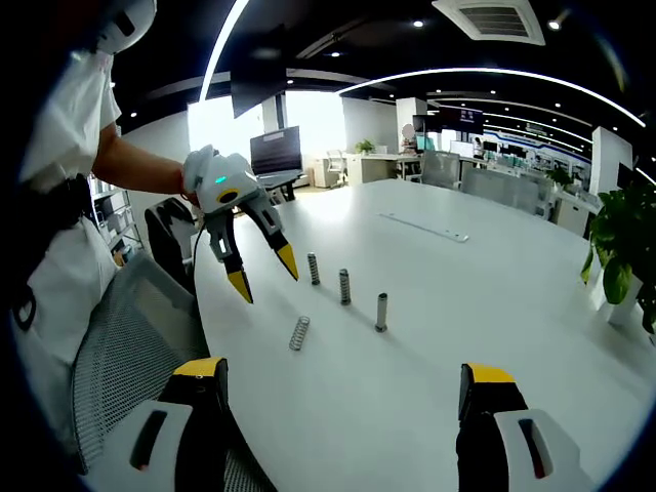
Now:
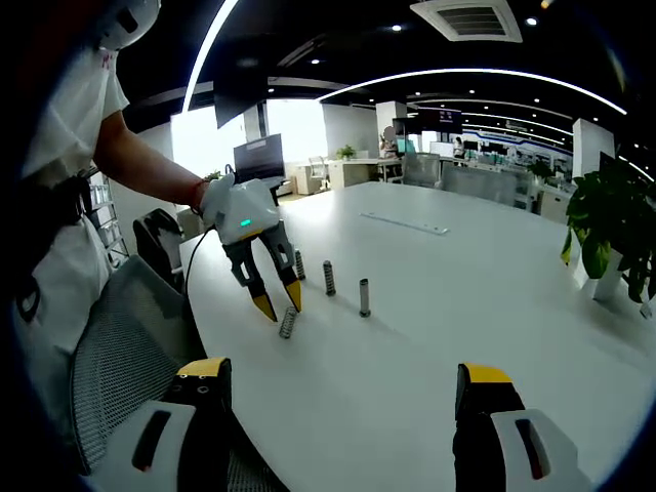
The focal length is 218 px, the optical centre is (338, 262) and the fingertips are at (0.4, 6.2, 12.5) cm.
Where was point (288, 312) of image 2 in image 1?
[301, 321]
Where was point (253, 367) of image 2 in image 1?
[260, 375]
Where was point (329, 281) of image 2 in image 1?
[345, 290]
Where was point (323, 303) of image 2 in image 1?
[336, 313]
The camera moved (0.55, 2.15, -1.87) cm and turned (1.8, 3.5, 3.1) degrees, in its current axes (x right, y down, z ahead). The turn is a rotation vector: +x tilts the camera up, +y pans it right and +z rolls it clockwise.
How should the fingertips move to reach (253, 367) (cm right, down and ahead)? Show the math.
Match in image 1: (260, 375)
Lens distortion: too large to triangulate
Depth by eye ≈ 23.5 cm
Right of the camera ≈ -10.6 cm
Down from the camera ≈ 13.2 cm
From the fingertips = (right, down, depth) − fingertips = (-10.6, 13.2, 23.5) − (0.4, 6.2, 12.5) = (-11.0, 7.0, 11.0) cm
Between the fingers? no
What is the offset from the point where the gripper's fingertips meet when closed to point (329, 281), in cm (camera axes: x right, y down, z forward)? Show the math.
Match in image 1: (345, 290)
Lens distortion: small
Corrected for the turn = (345, 290) rotated by (-1.8, -3.5, -3.1) degrees = (333, 297)
Parallax in y = 297 − 281 = 16 px
Pixels from centre = 297 − 262 = 35 px
Depth = (focal length × move down − pixels from centre × move ahead) / parallax = (218 × 2.15 − 35 × (-1.87)) / 16 = (468.7 − (-65.45)) / 16 = 534.15 / 16 = 33.4 cm
Right of the camera = (x − centre x) × depth / focal length = (329 − 338) × 33.4 / 218 = -1.4 cm
Down from the camera = (y − centre y) × depth / focal length = (281 − 262) × 33.4 / 218 = 2.9 cm
From the fingertips = (right, down, depth) − fingertips = (-1.4, 2.9, 33.4) − (0.4, 6.2, 12.5) = (-1.8, -3.3, 20.9) cm
Between the fingers? no
